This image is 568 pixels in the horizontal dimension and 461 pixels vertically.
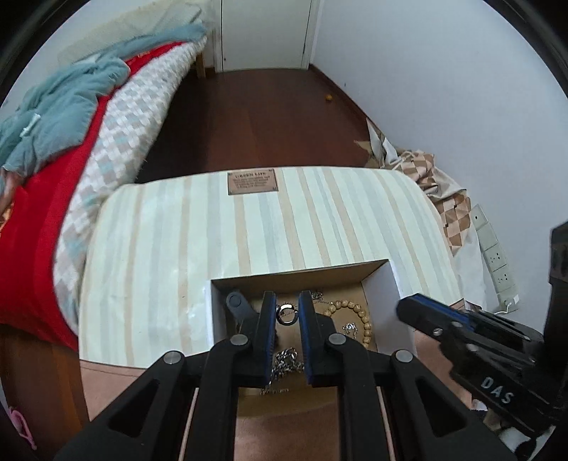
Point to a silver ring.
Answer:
(287, 314)

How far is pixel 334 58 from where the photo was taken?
4.261 feet

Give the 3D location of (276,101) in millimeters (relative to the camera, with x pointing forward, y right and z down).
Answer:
(1303, -66, -973)

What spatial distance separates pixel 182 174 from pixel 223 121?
0.477m

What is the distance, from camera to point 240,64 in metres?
1.577

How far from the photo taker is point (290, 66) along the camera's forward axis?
1.716 metres

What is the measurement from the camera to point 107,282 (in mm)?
224

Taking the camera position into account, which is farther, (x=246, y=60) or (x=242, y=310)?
(x=246, y=60)

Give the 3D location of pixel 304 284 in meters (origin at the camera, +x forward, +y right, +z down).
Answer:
(0.229, 0.020, 0.047)

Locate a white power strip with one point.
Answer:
(493, 248)

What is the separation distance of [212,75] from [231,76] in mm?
222

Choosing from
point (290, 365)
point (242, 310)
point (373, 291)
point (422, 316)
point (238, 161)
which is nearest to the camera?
point (422, 316)

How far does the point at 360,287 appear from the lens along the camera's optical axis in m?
0.261

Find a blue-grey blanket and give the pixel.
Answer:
(64, 117)

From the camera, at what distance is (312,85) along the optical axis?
5.003 feet

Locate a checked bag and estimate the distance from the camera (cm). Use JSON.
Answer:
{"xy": [451, 213], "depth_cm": 61.8}

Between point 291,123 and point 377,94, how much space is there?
582mm

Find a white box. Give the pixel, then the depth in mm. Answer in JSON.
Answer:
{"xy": [387, 301], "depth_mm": 209}

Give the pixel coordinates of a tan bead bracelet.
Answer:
(362, 316)

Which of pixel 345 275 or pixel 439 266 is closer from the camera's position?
pixel 345 275

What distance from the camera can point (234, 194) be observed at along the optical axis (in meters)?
0.310

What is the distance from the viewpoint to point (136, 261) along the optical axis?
24.6 cm

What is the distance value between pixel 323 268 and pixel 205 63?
227.5 cm
